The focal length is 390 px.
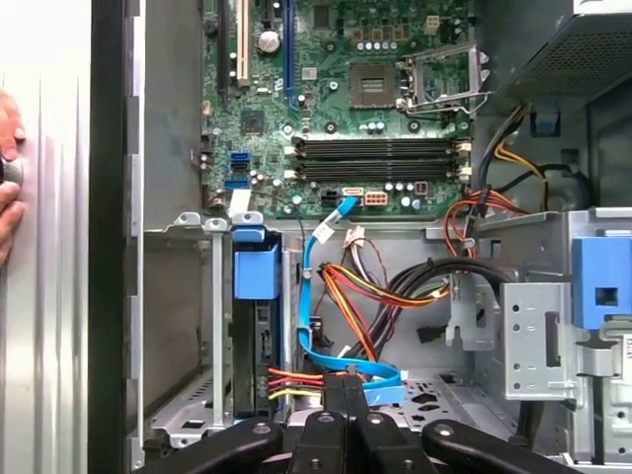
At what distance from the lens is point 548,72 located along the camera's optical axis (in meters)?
0.272

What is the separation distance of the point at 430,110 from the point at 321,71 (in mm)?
105

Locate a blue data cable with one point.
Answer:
(339, 362)

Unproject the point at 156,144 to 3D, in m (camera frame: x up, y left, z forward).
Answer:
(0.071, 0.116, 0.282)

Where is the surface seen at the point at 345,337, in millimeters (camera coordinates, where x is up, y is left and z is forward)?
(-88, -27, 363)

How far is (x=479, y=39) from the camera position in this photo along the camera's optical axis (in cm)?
34.0

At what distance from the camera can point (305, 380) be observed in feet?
0.695

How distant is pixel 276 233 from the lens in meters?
0.223

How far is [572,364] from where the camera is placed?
0.199 m

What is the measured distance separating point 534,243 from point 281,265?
15.4 centimetres

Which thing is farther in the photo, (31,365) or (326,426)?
(31,365)

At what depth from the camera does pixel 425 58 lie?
13.69 inches

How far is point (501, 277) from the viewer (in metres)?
0.257

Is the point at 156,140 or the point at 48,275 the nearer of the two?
the point at 156,140

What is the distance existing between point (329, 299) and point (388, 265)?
6.3 centimetres

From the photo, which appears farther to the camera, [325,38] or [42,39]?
[42,39]

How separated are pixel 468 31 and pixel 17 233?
476 mm

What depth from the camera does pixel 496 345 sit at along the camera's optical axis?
30.1 centimetres
